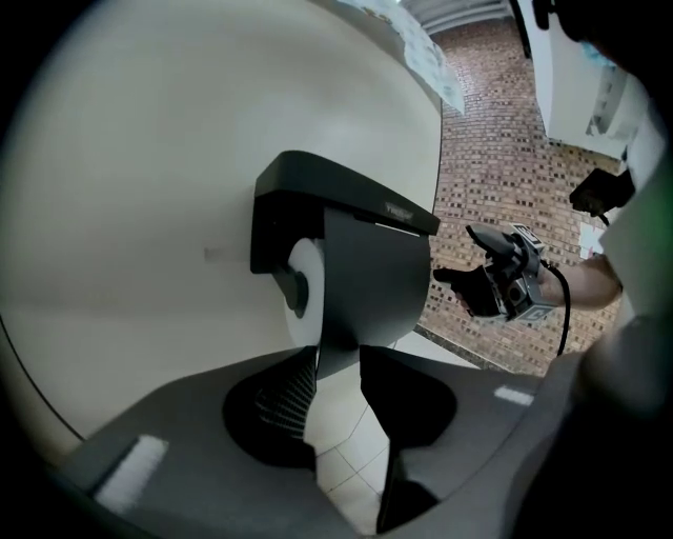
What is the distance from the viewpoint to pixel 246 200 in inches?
5.30

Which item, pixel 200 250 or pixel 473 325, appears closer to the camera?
pixel 200 250

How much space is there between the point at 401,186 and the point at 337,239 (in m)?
0.254

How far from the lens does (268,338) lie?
0.634ft

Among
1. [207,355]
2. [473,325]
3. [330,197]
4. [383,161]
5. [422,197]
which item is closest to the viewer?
[330,197]

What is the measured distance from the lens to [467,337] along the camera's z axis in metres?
1.262

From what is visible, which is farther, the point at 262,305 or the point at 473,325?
the point at 473,325

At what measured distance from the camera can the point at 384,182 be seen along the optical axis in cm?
23.3

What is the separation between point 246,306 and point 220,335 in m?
0.049

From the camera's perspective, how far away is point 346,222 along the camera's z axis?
86mm

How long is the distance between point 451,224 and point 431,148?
1.546m

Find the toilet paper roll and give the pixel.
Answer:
(309, 275)

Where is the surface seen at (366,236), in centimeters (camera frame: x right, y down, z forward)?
(1.8, -2.0, 9.4)

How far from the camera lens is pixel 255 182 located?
13.3 centimetres

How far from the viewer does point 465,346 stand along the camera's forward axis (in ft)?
4.148

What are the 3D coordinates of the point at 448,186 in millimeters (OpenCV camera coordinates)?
(1265, -931, 1447)

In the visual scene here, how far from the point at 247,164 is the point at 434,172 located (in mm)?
412

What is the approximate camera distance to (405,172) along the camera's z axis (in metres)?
0.257
